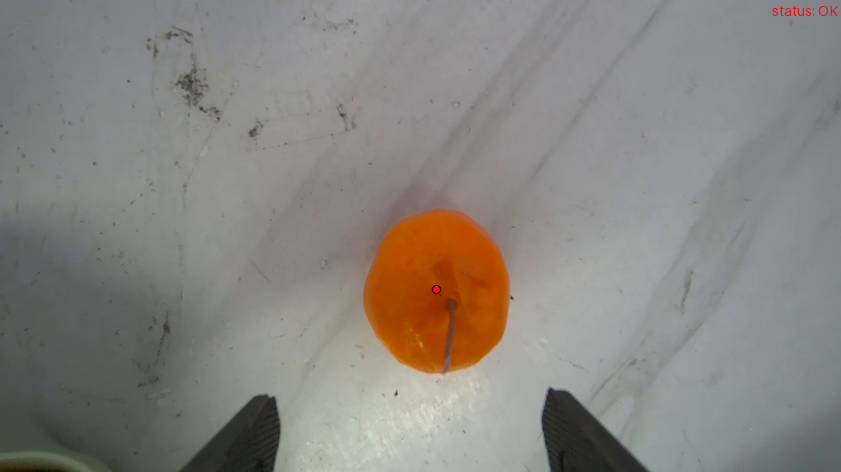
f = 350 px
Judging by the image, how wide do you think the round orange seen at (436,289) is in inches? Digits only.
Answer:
2.2
